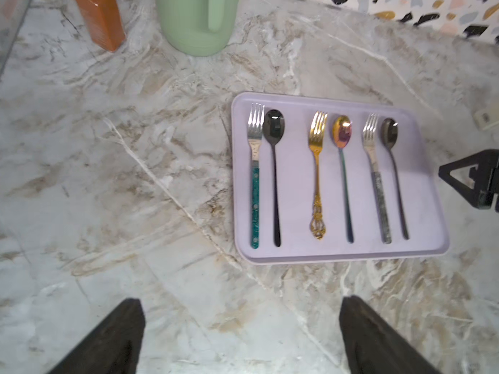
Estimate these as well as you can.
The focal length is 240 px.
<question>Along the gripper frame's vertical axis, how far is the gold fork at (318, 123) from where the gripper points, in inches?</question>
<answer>down 1.4</answer>
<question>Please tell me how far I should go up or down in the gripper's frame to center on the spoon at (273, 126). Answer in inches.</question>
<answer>down 1.2</answer>
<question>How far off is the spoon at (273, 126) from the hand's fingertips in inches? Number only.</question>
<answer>12.8</answer>
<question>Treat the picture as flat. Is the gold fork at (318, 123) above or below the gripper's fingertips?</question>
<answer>above</answer>
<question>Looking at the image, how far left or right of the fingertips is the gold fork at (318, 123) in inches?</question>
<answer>right 5.2</answer>
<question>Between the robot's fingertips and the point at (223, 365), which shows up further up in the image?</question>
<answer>the robot's fingertips</answer>
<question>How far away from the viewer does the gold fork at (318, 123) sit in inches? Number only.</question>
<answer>16.7</answer>
